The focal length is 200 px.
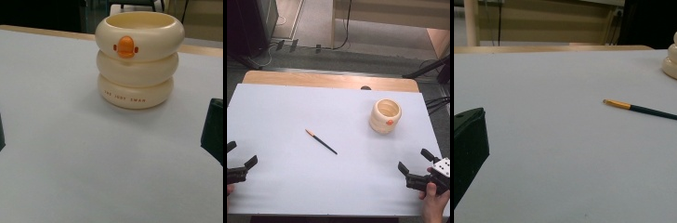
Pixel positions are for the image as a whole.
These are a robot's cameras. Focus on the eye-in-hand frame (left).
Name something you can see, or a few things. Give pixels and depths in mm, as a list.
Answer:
- cream ringed holder [138, 58]: 215 mm

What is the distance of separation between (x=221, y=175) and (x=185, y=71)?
198mm

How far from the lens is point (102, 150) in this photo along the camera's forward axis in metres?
0.206

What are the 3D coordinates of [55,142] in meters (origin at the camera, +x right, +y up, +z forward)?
(-0.061, -0.034, 0.215)

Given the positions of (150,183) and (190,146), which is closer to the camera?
(150,183)

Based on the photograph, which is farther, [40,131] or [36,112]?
[36,112]

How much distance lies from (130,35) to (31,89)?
0.176 metres

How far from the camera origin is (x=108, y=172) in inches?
7.28

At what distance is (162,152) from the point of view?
0.202 meters

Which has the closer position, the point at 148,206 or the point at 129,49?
the point at 148,206

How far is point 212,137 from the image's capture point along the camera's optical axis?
89 millimetres

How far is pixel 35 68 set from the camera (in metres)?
0.358

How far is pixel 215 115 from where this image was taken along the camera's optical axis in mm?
87

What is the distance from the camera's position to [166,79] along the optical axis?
244 mm

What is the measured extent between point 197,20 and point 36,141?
1491 millimetres

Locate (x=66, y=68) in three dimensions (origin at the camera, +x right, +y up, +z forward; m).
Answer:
(-0.081, 0.077, 0.354)

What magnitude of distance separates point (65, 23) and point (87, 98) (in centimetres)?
142.3

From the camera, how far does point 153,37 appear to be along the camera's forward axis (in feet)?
0.682
